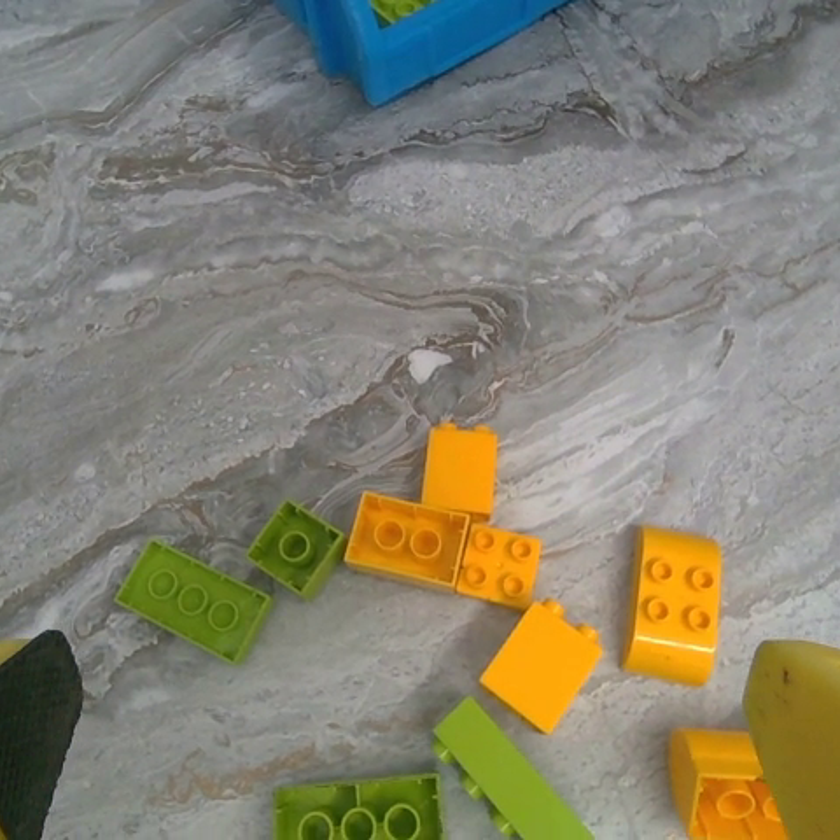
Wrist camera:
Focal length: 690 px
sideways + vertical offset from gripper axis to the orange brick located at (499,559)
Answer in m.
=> 0.043m right, 0.111m down
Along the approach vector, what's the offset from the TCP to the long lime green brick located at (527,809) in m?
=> ~0.091m
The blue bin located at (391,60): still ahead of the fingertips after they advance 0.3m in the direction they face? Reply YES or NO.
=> YES
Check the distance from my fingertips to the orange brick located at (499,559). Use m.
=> ~0.212m
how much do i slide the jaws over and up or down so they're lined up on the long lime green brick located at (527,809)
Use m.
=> 0.045m right, 0.157m down
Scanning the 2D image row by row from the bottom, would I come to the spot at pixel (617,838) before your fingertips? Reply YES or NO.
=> YES
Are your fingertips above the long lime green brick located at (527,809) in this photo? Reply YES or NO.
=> YES
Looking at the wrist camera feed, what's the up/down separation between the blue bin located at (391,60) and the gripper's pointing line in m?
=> 0.089m up
